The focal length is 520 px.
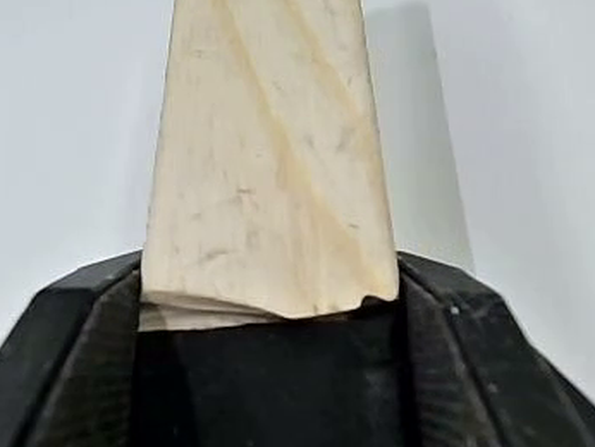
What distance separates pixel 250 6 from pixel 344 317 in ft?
0.227

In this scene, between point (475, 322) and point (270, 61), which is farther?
point (270, 61)

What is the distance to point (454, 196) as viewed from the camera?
0.618 ft

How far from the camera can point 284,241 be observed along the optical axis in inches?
3.39

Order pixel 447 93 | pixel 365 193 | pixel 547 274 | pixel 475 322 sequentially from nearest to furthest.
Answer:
pixel 475 322, pixel 365 193, pixel 547 274, pixel 447 93

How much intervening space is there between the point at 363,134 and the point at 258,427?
0.054 meters

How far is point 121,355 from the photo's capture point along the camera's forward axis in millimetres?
77

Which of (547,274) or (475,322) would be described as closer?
(475,322)

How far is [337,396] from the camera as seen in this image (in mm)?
81

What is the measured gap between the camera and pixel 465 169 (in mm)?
197

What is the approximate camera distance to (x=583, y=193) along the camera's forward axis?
0.180 metres

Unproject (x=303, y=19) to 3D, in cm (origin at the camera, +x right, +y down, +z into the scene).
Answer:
(0.1, -4.2, 11.0)

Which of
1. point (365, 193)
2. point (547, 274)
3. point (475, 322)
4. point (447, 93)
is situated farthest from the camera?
point (447, 93)

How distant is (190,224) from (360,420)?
0.042 metres

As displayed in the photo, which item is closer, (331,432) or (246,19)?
(331,432)

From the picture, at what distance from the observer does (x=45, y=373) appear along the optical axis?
6.0cm

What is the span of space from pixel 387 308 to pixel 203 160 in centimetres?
4.2

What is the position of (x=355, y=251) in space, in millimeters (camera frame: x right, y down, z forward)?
(9, 5, 85)

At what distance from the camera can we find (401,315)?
0.086 meters

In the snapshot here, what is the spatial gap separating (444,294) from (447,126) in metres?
0.157

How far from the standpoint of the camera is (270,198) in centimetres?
9.0

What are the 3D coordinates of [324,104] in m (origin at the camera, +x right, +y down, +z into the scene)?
(0.005, -0.023, 0.100)
